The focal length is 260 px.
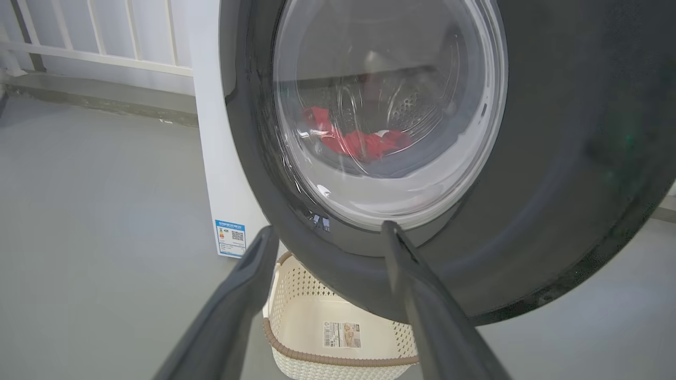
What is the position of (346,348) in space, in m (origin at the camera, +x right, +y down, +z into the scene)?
(0.019, 0.311, 0.483)

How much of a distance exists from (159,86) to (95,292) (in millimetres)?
1010

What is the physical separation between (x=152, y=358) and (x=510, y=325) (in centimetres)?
72.6

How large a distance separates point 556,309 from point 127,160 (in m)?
1.38

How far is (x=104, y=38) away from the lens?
1003mm

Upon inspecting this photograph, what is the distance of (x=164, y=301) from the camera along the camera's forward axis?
0.50m

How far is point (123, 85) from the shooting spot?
46.21 inches

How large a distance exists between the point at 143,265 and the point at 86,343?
17.3 centimetres

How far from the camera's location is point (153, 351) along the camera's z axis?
1.396 ft

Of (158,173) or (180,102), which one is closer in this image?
(158,173)

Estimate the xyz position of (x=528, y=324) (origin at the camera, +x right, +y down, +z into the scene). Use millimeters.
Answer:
(453, 332, 591)

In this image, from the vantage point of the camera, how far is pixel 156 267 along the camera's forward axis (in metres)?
0.56

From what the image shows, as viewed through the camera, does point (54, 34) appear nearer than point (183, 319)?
No

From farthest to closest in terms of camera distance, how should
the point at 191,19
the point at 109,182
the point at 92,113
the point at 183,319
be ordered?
1. the point at 92,113
2. the point at 109,182
3. the point at 183,319
4. the point at 191,19

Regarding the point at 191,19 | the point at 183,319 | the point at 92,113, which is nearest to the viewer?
the point at 191,19

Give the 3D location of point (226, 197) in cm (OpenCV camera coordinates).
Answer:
(-21.5, 2.6, 50.3)

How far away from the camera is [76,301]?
1.535 ft

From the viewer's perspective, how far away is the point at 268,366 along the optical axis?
439 mm

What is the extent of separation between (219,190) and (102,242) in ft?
1.20

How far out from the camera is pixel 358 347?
48.8 centimetres

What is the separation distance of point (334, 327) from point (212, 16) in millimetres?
574

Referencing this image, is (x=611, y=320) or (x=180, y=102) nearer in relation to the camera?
(x=611, y=320)

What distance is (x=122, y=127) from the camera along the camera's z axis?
1.07m
